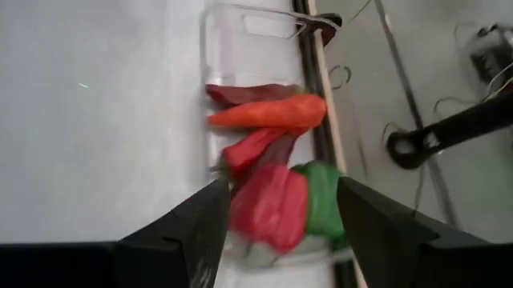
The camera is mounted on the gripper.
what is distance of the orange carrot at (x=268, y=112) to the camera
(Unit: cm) Close to 31.2 centimetres.
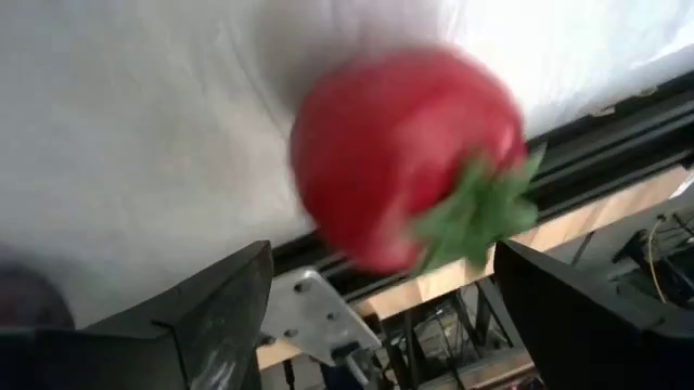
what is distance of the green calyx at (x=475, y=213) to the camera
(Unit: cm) Close to 10.3 centimetres.
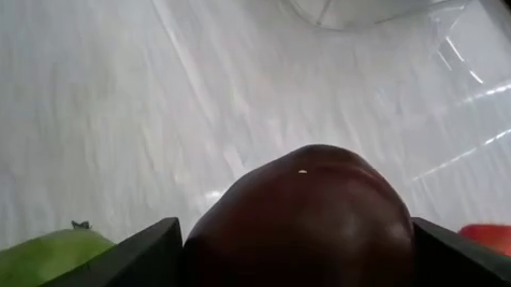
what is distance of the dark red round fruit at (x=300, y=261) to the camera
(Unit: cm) Close to 8.7 centimetres.
